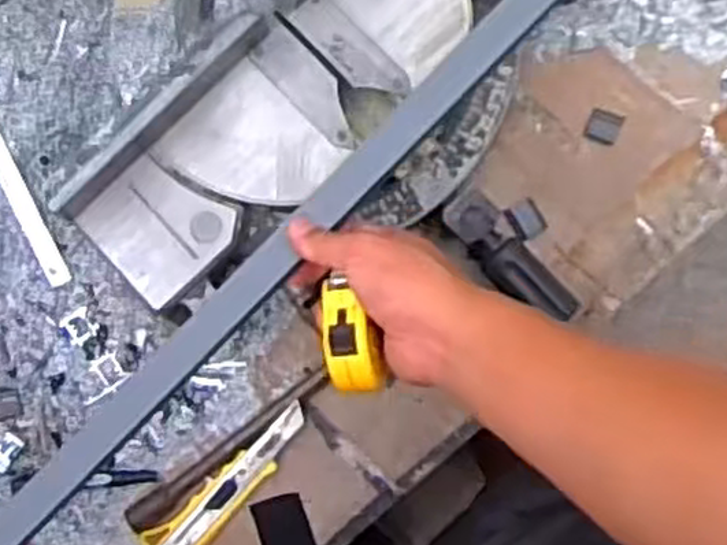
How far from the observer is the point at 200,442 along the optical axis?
85.1 cm

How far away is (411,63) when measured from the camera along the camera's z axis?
2.569ft

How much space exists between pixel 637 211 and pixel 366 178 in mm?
276

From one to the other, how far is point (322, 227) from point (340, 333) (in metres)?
0.086

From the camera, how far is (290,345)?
848 millimetres

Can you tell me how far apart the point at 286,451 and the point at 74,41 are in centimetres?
40.8

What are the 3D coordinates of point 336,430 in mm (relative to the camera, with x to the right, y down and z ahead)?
(-27, 135, 849)

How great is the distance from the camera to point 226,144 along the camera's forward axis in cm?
77.9

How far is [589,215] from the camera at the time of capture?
2.839ft

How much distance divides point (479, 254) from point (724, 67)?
259 mm

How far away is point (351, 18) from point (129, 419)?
36.3 centimetres

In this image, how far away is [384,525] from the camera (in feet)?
4.457

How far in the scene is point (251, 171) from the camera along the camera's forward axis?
779mm

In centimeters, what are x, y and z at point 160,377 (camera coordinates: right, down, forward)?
(-14.6, 7.6, 68.5)

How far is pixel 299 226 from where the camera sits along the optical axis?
674 mm

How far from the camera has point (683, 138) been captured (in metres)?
0.870

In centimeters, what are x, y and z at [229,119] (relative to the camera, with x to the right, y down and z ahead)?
(-11.0, -12.5, 77.8)

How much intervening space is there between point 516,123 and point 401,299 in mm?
309
